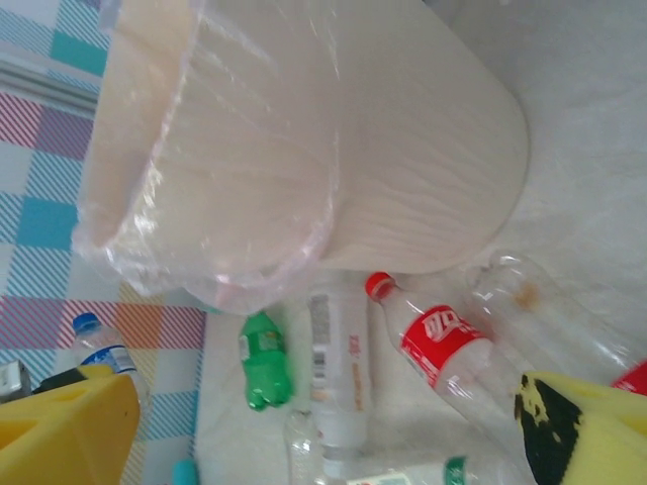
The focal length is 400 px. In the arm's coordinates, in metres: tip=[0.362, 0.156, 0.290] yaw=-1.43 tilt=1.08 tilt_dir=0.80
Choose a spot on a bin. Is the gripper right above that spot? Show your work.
Bin: pixel (303, 141)
Where the gripper would land: (638, 378)
Gap right in the picture: about -0.061 m
Gap up in the picture: about 0.114 m
Picture right, in the arm's axes = (cos(yaw), sin(yaw)) = (cos(-1.43), sin(-1.43)) = (0.140, -0.990)
Picture up, in the arm's axes = (-sin(yaw), cos(yaw)) = (0.990, 0.140)
Move = gap right * picture right + gap up * picture up = -0.061 * (0.140, -0.990) + 0.114 * (0.990, 0.140) = (0.104, 0.076) m
Target = tip + move = (0.362, 0.156) + (0.104, 0.076) = (0.466, 0.232) m
Length of the move = sqrt(0.104^2 + 0.076^2) = 0.129 m
Lined up (within 0.02 m)? 0.129 >= 0.02, so no
